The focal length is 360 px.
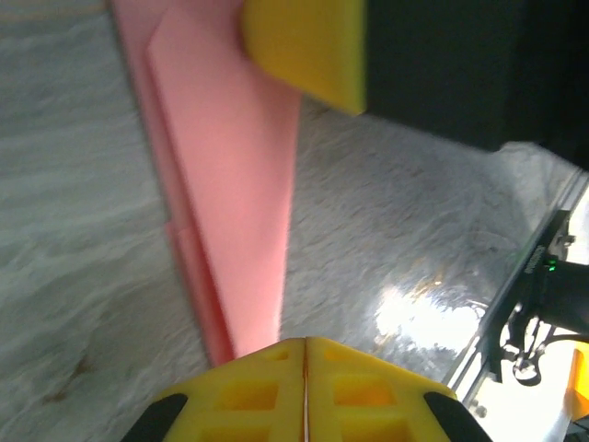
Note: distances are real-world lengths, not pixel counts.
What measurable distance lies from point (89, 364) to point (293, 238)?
0.07m

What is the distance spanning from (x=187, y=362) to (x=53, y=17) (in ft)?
0.29

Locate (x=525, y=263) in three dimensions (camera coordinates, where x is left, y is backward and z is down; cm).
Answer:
(-21.1, -33.2, 3.9)

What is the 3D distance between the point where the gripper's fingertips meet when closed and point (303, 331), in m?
0.04

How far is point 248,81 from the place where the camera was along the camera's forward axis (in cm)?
10.4

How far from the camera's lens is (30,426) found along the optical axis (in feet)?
0.26

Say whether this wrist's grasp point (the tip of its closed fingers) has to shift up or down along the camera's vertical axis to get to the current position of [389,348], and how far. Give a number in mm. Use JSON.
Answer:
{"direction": "down", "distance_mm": 30}

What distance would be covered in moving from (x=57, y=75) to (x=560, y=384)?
741mm

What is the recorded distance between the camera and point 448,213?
20.6 cm

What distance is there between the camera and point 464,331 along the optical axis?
252mm

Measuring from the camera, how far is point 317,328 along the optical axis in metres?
0.14

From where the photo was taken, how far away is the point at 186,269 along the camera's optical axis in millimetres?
100

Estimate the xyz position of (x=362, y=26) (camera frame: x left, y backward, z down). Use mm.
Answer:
(-13, -72, -39)

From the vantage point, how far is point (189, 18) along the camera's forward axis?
9.0 centimetres

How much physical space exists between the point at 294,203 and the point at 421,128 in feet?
0.17

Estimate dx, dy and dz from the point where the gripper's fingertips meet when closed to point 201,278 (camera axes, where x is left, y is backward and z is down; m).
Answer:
(0.029, -0.011, -0.019)

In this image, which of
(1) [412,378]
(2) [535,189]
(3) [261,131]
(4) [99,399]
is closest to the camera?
(1) [412,378]

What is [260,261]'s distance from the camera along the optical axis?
0.385 feet

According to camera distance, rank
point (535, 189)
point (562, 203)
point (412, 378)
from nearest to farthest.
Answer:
point (412, 378) → point (535, 189) → point (562, 203)

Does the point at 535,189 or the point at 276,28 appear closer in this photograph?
the point at 276,28

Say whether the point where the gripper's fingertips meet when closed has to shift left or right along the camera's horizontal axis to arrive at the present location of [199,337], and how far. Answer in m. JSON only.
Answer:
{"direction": "left", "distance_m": 0.031}

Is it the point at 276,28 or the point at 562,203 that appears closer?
the point at 276,28

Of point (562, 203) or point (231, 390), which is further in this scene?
point (562, 203)

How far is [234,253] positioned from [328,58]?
0.06m

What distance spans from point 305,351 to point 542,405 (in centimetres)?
57.7

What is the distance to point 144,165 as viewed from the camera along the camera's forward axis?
3.47 inches

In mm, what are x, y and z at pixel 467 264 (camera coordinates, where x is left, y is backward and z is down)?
(-110, -236, 28)
